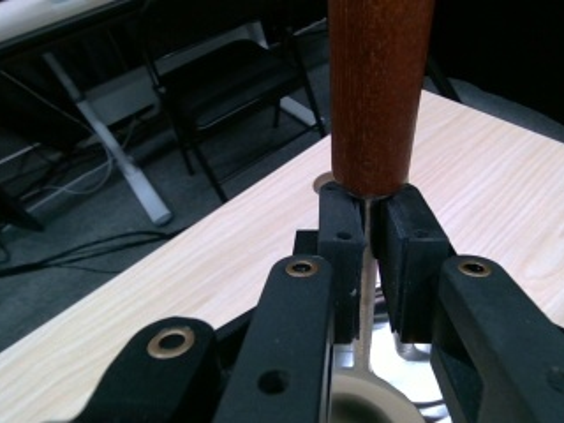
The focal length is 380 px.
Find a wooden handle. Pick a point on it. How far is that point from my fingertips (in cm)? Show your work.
Where the fingertips would meet: pixel (374, 218), depth: about 11.2 cm
Wooden handle: pixel (379, 29), depth: about 7.4 cm
Forward = object depth - fingertip depth = 7.4 - 11.2 = -3.8 cm
Right of the fingertips: about -0.2 cm
Down from the fingertips: about -3.7 cm
Distance = sqrt(forward^2 + right^2 + down^2) = sqrt((-3.8)^2 + (-0.2)^2 + (-3.7)^2) = 5.3 cm
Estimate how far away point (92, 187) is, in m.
1.642
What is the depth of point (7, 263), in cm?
140.4
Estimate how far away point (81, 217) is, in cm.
151.8
